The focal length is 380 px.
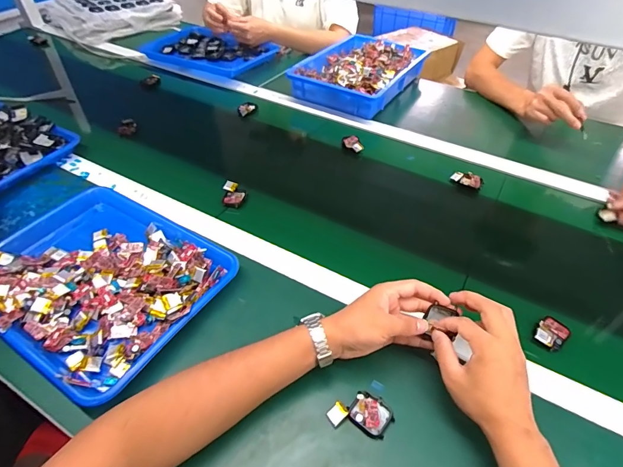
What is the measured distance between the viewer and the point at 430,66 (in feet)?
7.002

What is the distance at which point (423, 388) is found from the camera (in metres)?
0.437

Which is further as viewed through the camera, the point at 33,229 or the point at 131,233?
the point at 131,233

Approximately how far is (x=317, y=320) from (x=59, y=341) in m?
0.321

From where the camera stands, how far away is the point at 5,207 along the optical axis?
673mm

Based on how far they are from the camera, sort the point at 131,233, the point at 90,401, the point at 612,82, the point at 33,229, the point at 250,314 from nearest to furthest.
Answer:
the point at 90,401
the point at 250,314
the point at 33,229
the point at 131,233
the point at 612,82

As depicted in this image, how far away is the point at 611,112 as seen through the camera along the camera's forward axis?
0.894 metres

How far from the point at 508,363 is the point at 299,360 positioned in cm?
21.2

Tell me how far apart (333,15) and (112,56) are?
0.659m

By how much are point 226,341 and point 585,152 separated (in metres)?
0.941

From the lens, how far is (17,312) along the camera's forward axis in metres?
0.500

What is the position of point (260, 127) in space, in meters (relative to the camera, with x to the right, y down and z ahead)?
(-0.157, -0.331, 1.203)

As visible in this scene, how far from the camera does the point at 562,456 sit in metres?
0.391

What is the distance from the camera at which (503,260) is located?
40.81 inches

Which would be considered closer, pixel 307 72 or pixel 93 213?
pixel 93 213

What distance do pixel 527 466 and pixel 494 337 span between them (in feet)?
0.363

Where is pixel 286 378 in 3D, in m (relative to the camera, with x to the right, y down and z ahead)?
(-0.026, 0.158, 0.419)

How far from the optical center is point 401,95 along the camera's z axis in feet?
3.177

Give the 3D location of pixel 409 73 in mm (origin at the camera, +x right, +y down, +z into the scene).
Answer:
(249, -403, 951)

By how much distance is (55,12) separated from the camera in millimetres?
1224

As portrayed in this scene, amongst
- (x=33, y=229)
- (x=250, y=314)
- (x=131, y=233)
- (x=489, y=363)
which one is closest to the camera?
(x=489, y=363)

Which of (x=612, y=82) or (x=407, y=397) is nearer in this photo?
(x=407, y=397)

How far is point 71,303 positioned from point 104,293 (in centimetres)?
4.5
